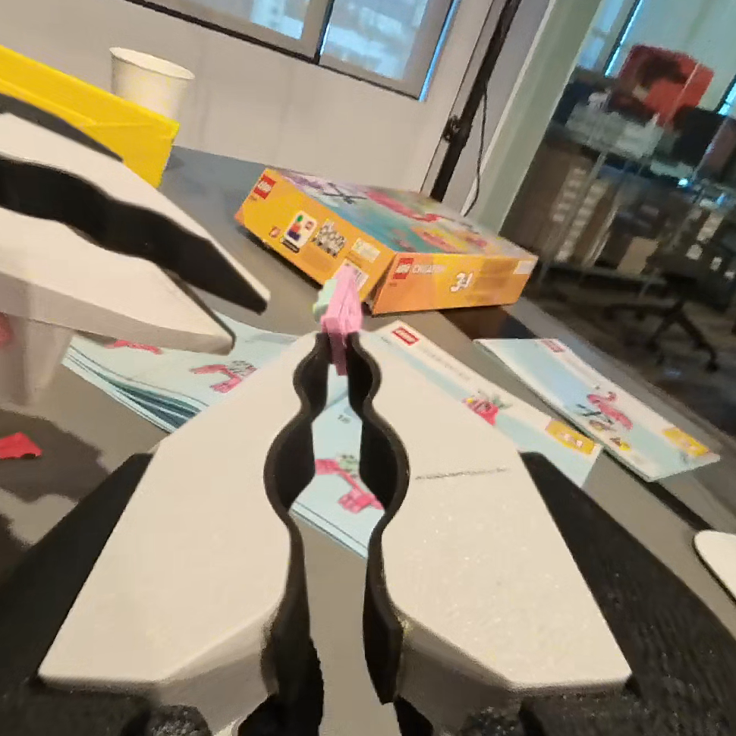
Comparing how far the spot at pixel column 124, row 250 and the spot at pixel column 391, row 394 are from the camera, the nearer is the spot at pixel column 391, row 394.
The Euclidean distance from the spot at pixel column 391, row 394 to the spot at pixel column 614, row 304 measures 430.1 centimeters.
Seen from the camera, the spot at pixel column 614, row 304 lies at a depth of 409.5 centimeters.
Between the spot at pixel column 130, row 555 and the spot at pixel column 124, row 250, the distance is 11.7 centimeters.
